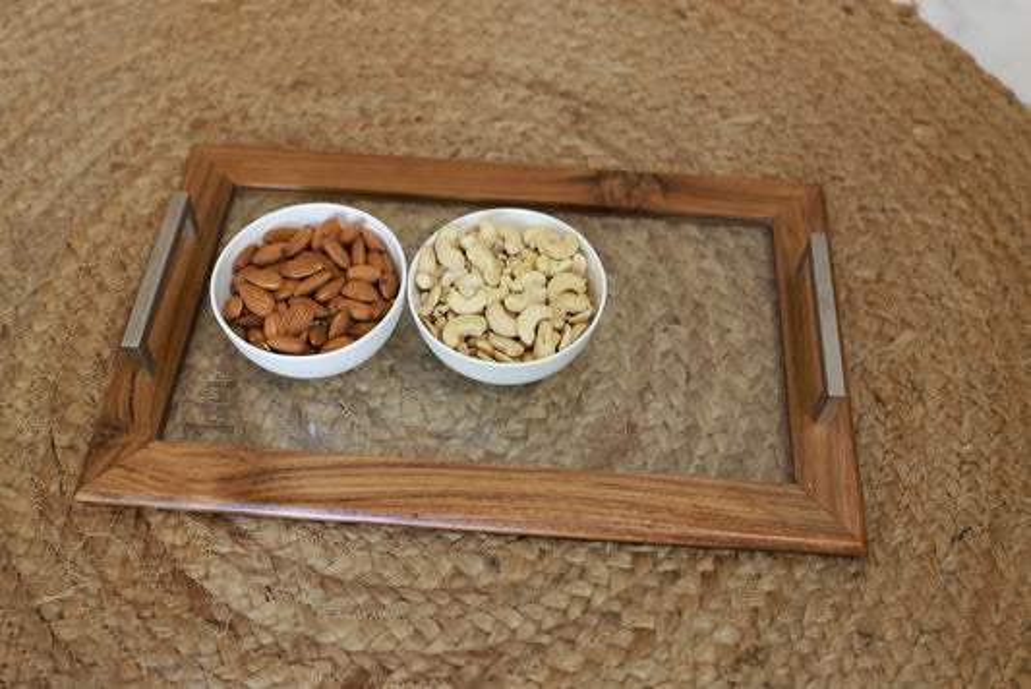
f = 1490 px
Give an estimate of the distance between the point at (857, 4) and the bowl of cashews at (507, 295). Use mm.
423 mm
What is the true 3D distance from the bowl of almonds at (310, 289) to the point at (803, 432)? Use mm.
283 mm
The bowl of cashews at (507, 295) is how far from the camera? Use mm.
830 mm
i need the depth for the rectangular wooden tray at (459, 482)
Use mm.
797 mm
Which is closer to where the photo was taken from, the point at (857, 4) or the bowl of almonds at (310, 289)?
the bowl of almonds at (310, 289)
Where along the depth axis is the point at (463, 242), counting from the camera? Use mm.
841 mm
